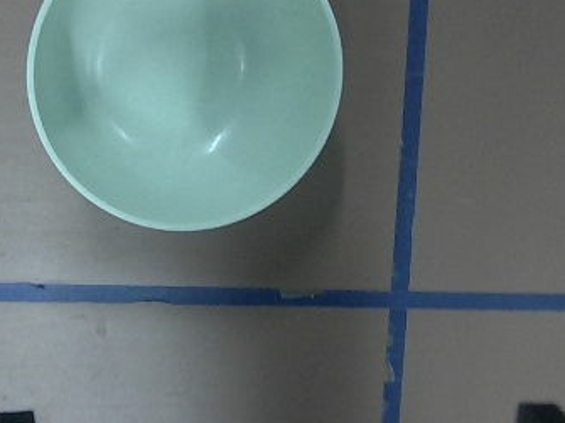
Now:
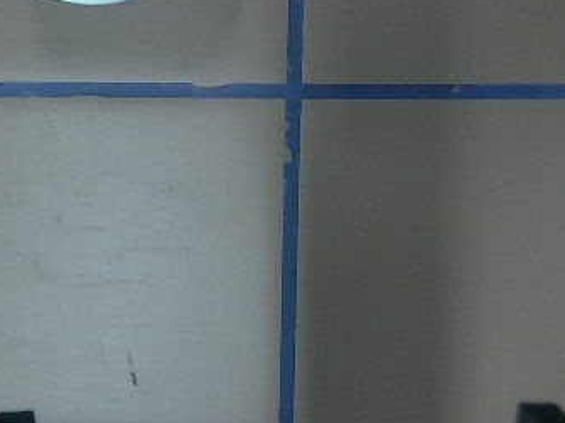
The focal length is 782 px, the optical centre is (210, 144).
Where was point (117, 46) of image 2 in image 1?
[189, 244]
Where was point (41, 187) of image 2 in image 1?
[88, 410]
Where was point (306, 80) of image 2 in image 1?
[413, 287]
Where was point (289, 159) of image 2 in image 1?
[390, 375]
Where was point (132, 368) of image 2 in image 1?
out of view
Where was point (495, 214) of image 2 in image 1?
out of view
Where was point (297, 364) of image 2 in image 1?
out of view
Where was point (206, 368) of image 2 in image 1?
out of view
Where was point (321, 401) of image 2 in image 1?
out of view
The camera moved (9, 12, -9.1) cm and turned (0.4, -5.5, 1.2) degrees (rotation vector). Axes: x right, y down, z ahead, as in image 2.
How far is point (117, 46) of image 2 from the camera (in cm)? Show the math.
Match in image 1: (189, 244)
Lens distortion: small
Corrected for the turn = (189, 244) rotated by (-0.4, 5.5, -1.2) degrees = (266, 249)
Shift in y = 249 − 46 = 203 px
Pixels from centre = 249 − 144 = 105 px
Depth = (focal length × move down − pixels from centre × move ahead) / shift = (782 × 12 − 105 × (-9.1)) / 203 = (9384 − (-955.5)) / 203 = 10339.5 / 203 = 50.9 cm
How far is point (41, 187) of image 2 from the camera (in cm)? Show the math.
Match in image 1: (88, 410)
Lens distortion: small
Corrected for the turn = (88, 410) rotated by (-0.4, 5.5, -1.2) degrees = (169, 415)
Shift in y = 415 − 187 = 228 px
Pixels from centre = 415 − 144 = 271 px
Depth = (focal length × move down − pixels from centre × move ahead) / shift = (782 × 12 − 271 × (-9.1)) / 228 = (9384 − (-2466.1)) / 228 = 11850.1 / 228 = 52.0 cm
